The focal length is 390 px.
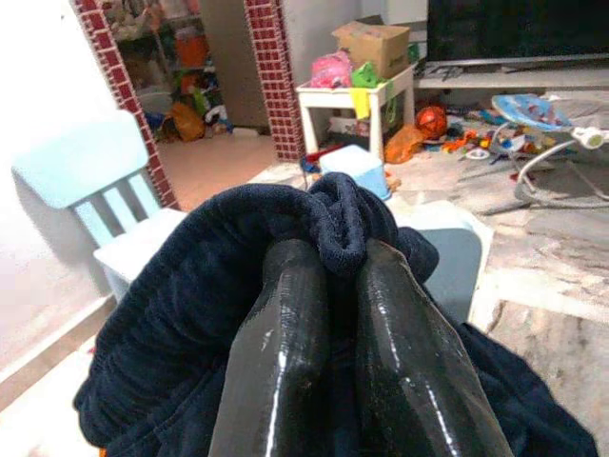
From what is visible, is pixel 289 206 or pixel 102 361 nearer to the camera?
pixel 289 206

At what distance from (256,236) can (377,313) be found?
43mm

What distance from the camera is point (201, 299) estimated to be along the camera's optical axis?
10.4 centimetres

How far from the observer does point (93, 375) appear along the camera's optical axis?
130mm

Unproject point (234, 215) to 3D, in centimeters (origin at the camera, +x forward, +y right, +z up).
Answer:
(9.6, -1.8, 0.3)

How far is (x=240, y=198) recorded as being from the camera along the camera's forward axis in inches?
3.74

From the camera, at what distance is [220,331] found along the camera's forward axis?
110mm

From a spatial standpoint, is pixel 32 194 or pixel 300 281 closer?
pixel 300 281

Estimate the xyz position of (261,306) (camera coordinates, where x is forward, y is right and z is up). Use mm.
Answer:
(71, -9, -14)

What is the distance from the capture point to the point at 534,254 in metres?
1.223

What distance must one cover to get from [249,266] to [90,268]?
1.292m

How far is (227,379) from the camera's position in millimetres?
64

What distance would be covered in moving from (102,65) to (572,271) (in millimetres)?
1511

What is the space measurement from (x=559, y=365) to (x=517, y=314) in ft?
0.529

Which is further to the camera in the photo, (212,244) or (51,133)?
(51,133)

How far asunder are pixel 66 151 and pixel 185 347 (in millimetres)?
1154

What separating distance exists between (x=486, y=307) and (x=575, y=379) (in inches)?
10.19

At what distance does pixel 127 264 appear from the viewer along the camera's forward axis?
1065 mm

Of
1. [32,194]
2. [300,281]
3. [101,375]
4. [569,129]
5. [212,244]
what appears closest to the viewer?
[300,281]

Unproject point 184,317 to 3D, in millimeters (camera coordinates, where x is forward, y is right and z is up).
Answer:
(108, -34, -25)

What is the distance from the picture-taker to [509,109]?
140.8 centimetres

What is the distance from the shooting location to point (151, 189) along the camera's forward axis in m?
1.306

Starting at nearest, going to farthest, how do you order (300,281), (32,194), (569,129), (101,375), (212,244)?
(300,281), (212,244), (101,375), (32,194), (569,129)
